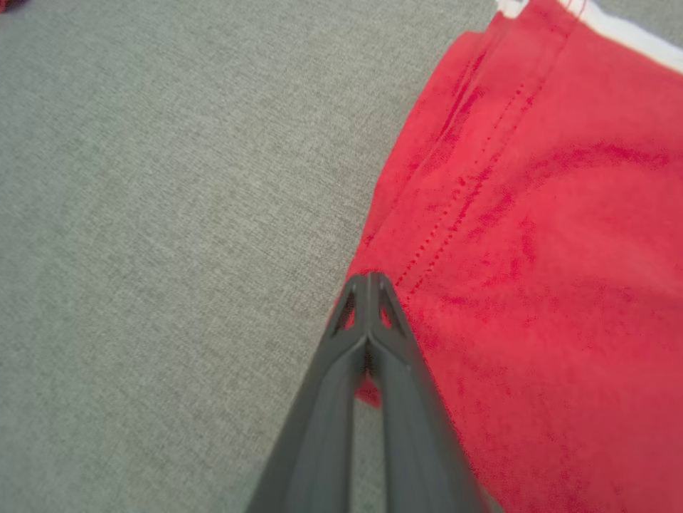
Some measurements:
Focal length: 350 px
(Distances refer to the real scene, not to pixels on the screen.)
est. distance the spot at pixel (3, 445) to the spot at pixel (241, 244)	13.4 centimetres
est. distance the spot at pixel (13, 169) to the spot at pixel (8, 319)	7.4 centimetres
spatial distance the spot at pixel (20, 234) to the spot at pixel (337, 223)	14.7 centimetres
